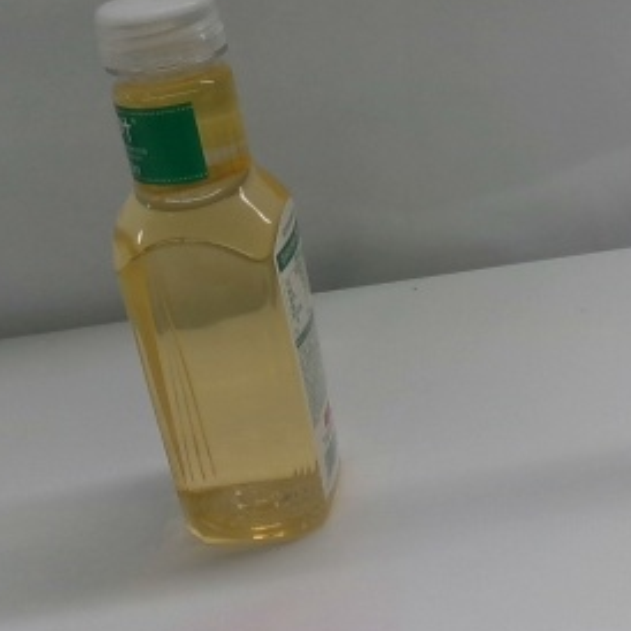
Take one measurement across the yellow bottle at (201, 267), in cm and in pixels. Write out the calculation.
Actual size: about 6.3 cm
Edges: (121, 283), (303, 249)
Apparent size = sqrt((303 - 121)^2 + (283 - 249)^2) = 185 px
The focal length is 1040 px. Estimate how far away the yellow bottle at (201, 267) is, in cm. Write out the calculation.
Distance = focal length * actual size / apparent size = 1040 * 6.3 / 185 = 35.4 cm
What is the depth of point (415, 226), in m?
0.597
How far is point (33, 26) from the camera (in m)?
0.528
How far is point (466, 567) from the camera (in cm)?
37.0
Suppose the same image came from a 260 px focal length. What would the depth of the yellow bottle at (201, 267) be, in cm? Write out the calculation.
Distance = focal length * actual size / apparent size = 260 * 6.3 / 185 = 8.9 cm
